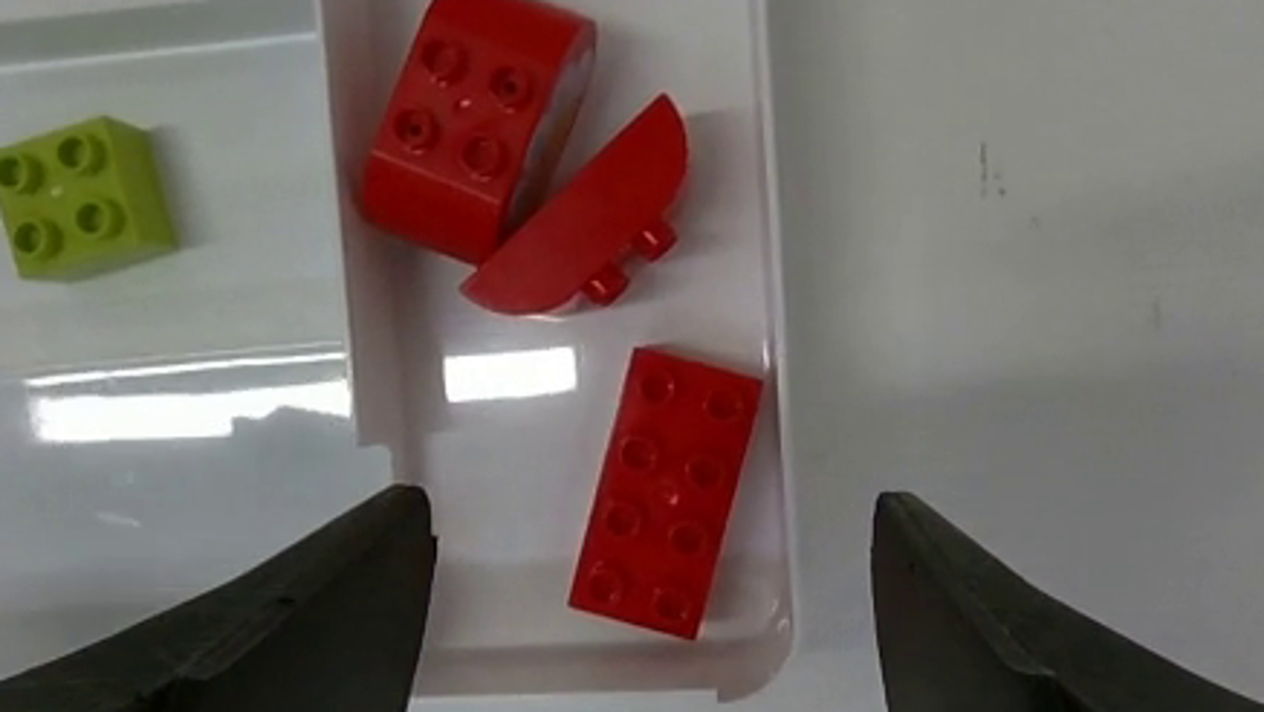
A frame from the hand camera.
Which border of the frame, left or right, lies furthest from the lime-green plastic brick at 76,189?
right
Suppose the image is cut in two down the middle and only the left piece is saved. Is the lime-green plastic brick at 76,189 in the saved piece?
yes
